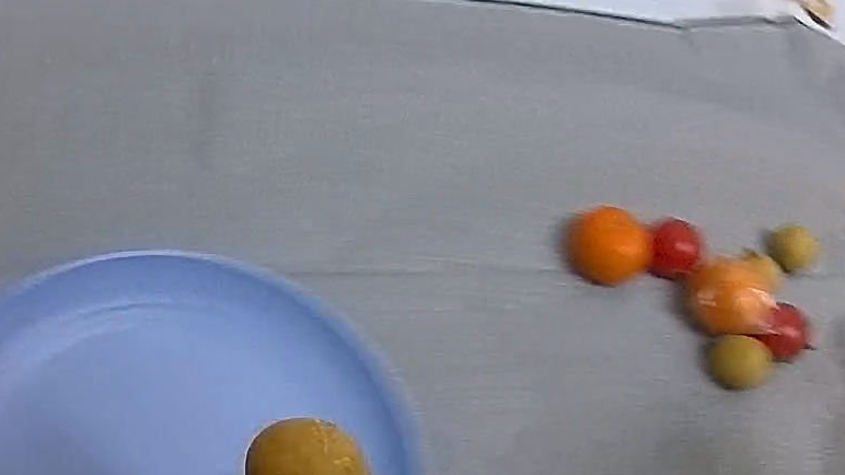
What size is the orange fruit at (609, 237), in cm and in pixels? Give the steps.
True span ~ 3.7 cm
Edges: (609, 207), (609, 285)
Span in the image = 285 - 207 = 78 px
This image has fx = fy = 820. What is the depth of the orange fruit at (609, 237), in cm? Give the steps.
Depth = focal length * true span / span in the image = 820 * 3.7 / 78 = 38.9 cm
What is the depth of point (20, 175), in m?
0.370
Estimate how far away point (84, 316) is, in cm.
32.0
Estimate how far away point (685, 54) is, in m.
0.472
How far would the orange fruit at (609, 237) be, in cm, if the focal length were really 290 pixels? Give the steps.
Depth = focal length * true span / span in the image = 290 * 3.7 / 78 = 13.8 cm
